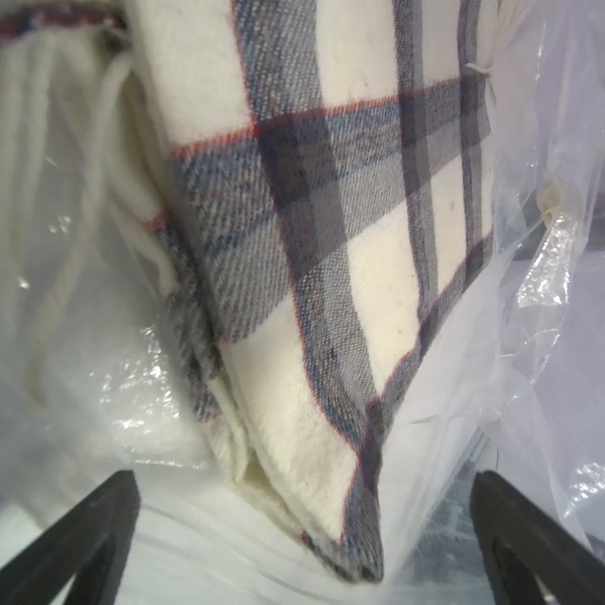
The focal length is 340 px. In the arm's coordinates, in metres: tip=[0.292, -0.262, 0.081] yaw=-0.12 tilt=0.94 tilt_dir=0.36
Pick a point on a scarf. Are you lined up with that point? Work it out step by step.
Scarf: at (331, 235)
Going straight down, the gripper lands at: (204, 432)
Offset right in the image ~ 0.057 m
Offset up in the image ~ 0.072 m
Image right, in the arm's axes = (cos(yaw), sin(yaw)) = (cos(-0.12), sin(-0.12)) = (0.993, -0.120)
Image up, in the arm's axes = (-sin(yaw), cos(yaw)) = (0.120, 0.993)
Move = offset right * image right + offset up * image up = 0.057 * (0.993, -0.120) + 0.072 * (0.120, 0.993) = (0.065, 0.065) m
New position = tip + move = (0.292, -0.262) + (0.065, 0.065) = (0.357, -0.197) m
Distance to move = sqrt(0.065**2 + 0.065**2) = 0.092 m
Lined up (within 0.02 m)? 0.092 >= 0.02, so no
